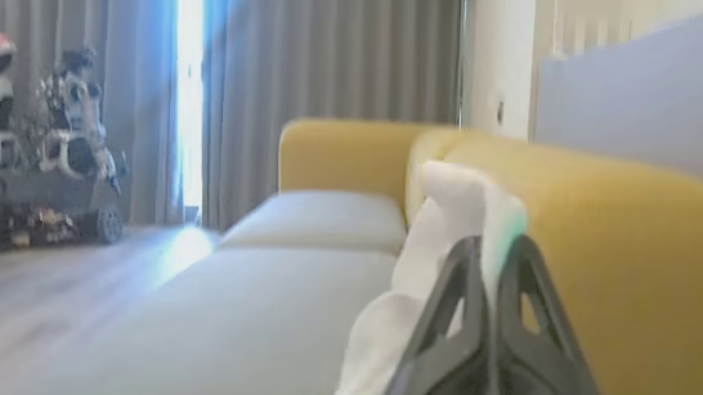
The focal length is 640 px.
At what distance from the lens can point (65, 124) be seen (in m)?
3.58

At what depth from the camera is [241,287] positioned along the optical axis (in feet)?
4.36

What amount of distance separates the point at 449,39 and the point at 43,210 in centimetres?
234.0

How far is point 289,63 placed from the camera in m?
3.90

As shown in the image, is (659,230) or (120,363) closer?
(659,230)

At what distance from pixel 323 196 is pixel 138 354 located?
1803 mm

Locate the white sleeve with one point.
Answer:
(447, 205)

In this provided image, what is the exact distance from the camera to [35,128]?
3641 millimetres

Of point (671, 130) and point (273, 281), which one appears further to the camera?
point (273, 281)

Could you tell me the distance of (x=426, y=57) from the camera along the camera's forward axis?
151.29 inches

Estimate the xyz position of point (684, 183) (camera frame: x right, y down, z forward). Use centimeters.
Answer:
(33.7, -1.5, 59.6)

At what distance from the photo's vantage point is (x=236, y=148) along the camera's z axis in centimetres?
397.9

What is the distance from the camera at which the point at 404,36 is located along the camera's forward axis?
383.7 cm

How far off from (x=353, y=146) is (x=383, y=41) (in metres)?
1.09

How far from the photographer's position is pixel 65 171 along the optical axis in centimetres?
352.9

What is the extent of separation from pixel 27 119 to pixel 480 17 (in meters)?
2.42

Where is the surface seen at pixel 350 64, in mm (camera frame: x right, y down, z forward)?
(6, -794, 3881)
